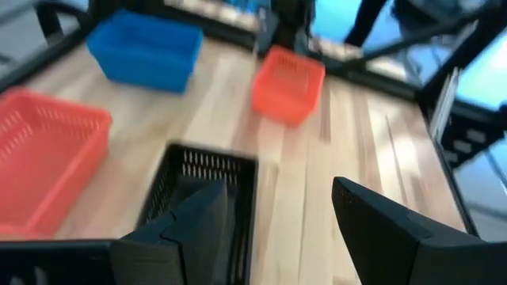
Measure the sideways offset of the orange basket at (53, 130) from the jaws. -> 272 mm left to line up with the orange basket at (53, 130).
How far should you strafe to line up with the black basket at (191, 166)? -> Roughly 94 mm left.
How much more must the gripper move forward for its fingers to be level with the black basket at (191, 166)? -> Still 205 mm.
